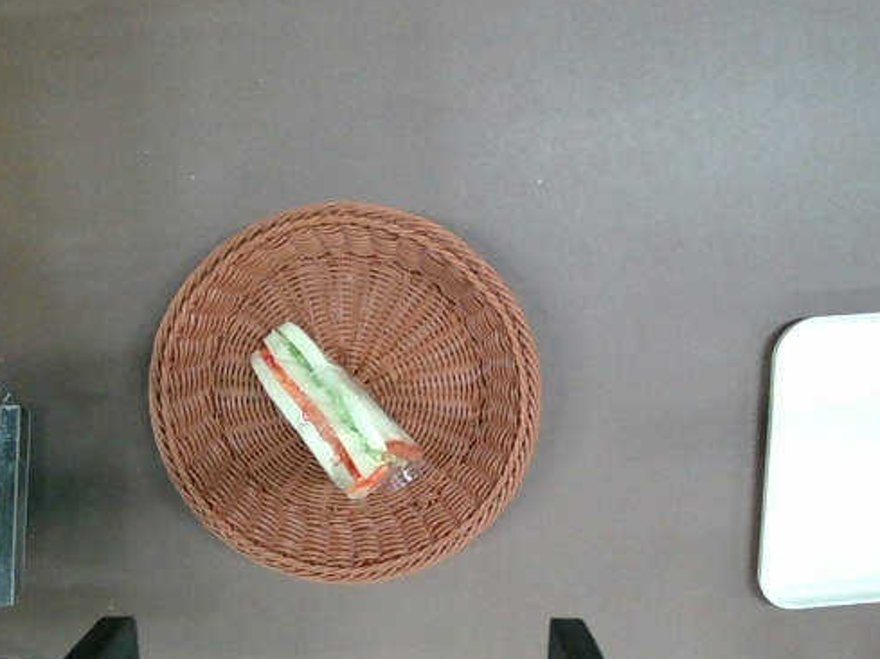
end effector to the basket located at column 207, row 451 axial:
39.2 cm
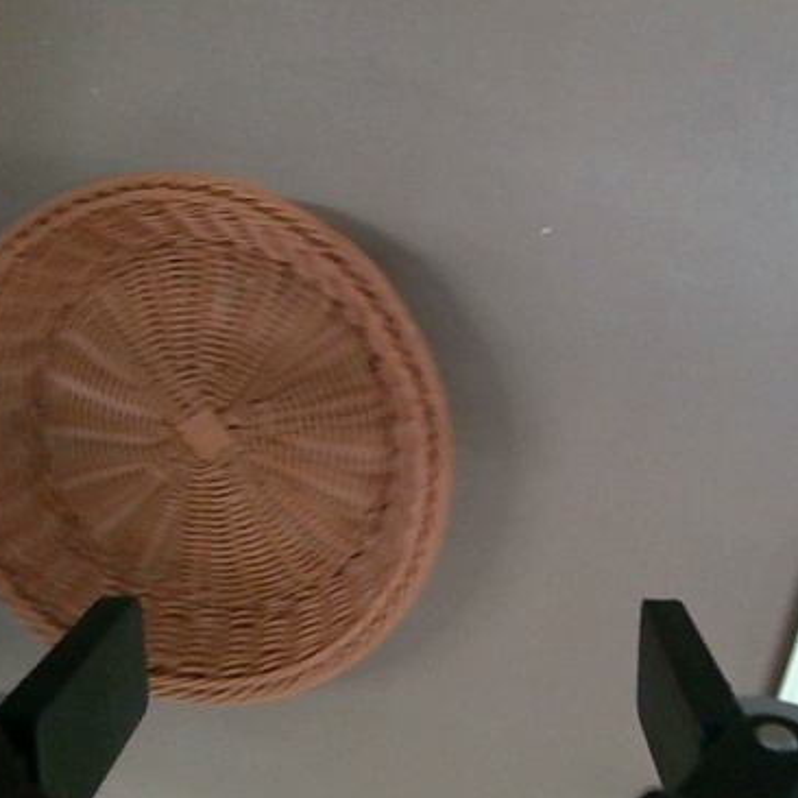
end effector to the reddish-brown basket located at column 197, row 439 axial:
32.0 cm
